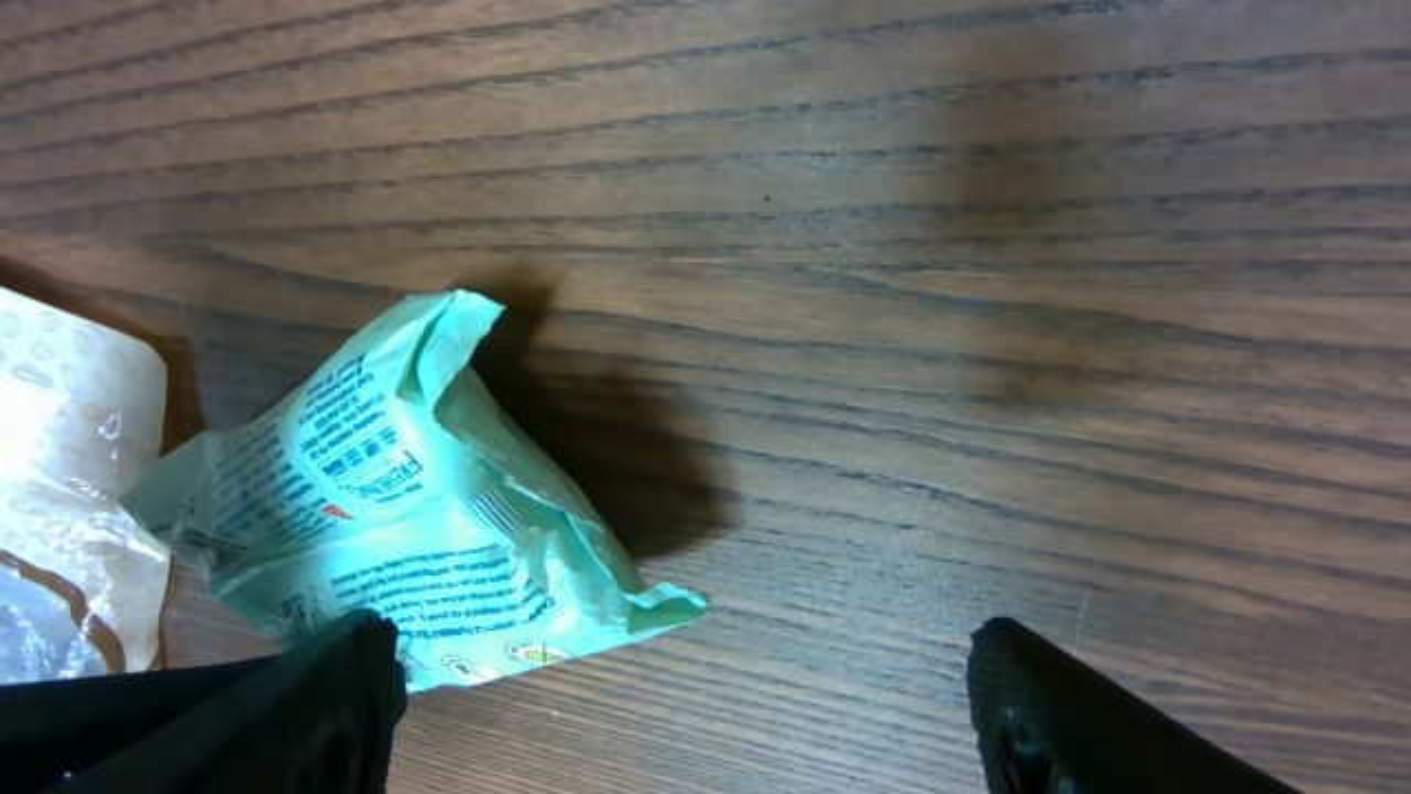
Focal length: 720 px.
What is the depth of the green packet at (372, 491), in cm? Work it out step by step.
True size ≈ 6.6 cm
Opposite edges: (300, 387), (500, 675)
Size in pixels = sqrt((500 - 300)^2 + (675 - 387)^2) = 351 px
Distance from the camera = focal length * true size / size in pixels = 720 * 6.6 / 351 = 13.5 cm
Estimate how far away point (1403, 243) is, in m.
0.095
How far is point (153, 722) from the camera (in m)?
0.127
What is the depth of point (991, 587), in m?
0.132
